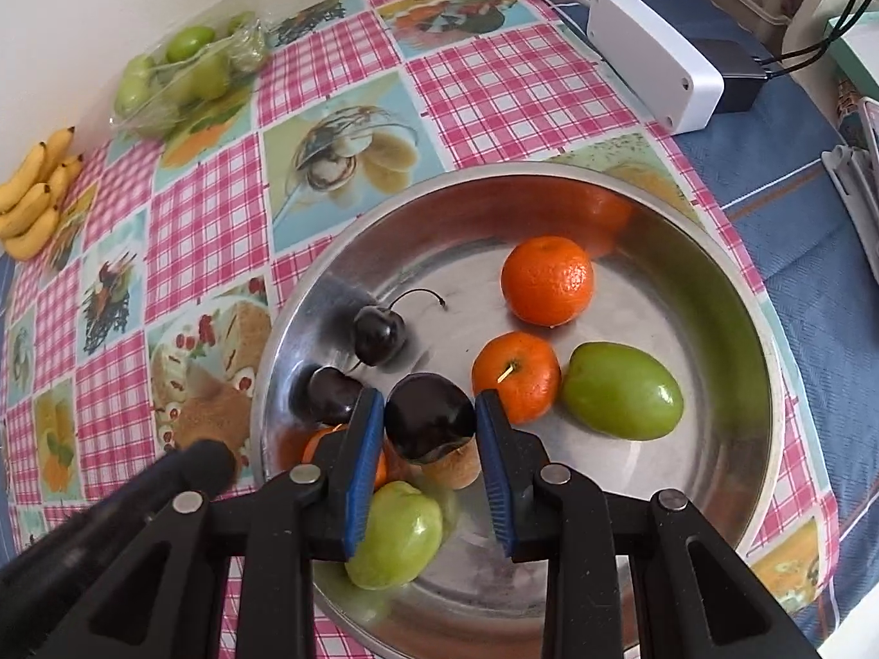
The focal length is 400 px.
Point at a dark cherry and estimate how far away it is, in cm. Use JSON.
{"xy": [429, 415], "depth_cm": 11.6}
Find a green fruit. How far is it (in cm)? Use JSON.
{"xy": [615, 389], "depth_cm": 13.4}
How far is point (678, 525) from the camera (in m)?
0.057
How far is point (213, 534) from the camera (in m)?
0.062
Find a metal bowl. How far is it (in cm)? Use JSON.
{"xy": [672, 297], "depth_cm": 16.1}
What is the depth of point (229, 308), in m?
0.227
